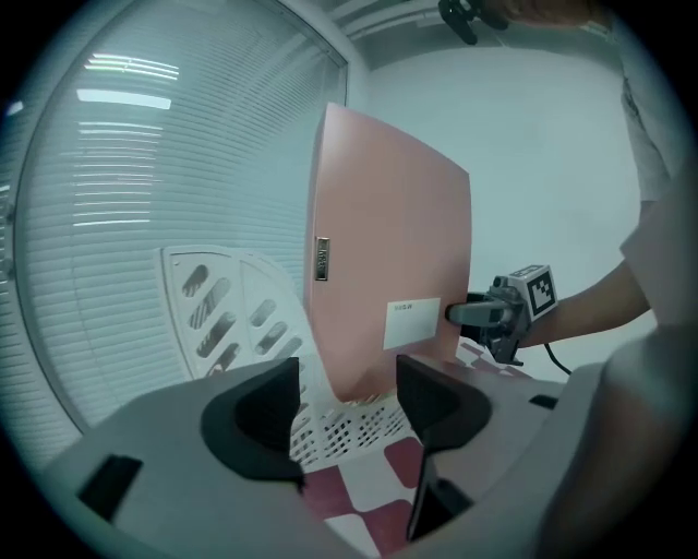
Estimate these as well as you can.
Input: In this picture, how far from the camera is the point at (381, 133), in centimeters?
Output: Around 12.3 centimeters
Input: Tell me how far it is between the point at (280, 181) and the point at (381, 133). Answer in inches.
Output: Around 19.2 inches
